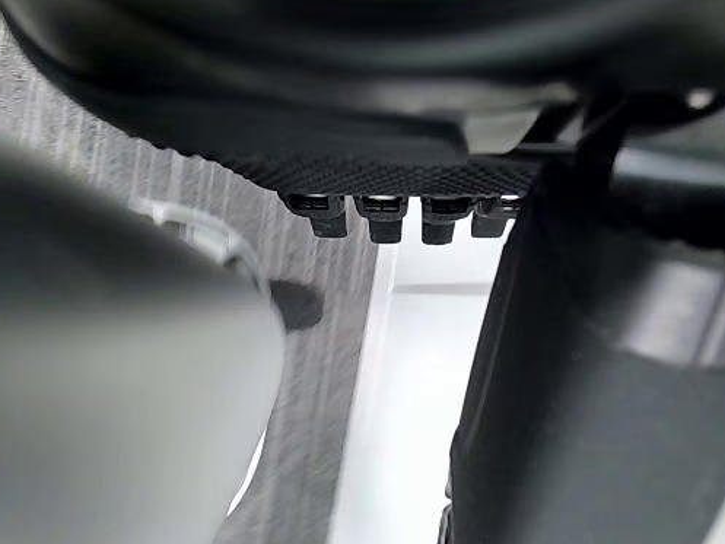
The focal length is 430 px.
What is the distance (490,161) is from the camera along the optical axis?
0.063m

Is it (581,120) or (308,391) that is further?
(308,391)

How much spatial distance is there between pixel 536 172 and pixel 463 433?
44 mm

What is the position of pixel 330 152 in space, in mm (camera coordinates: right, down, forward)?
(-4, -17, 65)

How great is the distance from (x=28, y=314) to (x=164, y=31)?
0.418 ft

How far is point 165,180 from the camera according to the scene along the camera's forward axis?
1.946 ft

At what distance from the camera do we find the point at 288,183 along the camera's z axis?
0.087m

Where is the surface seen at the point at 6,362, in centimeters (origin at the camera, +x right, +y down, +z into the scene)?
(-9.8, 2.6, 13.1)

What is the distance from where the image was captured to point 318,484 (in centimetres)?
63.0

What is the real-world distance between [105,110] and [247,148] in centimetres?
1.8

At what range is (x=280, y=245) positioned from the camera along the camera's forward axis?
61.9 centimetres

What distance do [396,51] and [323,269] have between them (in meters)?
0.587

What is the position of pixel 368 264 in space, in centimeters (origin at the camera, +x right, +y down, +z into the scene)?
(0.9, -1.0, 64.7)

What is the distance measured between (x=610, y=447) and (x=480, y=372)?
23 mm

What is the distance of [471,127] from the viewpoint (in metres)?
0.055

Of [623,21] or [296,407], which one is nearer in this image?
[623,21]

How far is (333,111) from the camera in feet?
0.182

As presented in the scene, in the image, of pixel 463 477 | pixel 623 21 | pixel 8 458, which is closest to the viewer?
pixel 623 21

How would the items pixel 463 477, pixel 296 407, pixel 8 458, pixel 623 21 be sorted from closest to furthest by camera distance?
pixel 623 21, pixel 463 477, pixel 8 458, pixel 296 407

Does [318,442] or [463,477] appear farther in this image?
[318,442]

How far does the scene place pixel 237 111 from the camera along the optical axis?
5.9 cm

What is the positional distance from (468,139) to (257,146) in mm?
30

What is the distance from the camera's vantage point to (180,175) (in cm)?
59.6
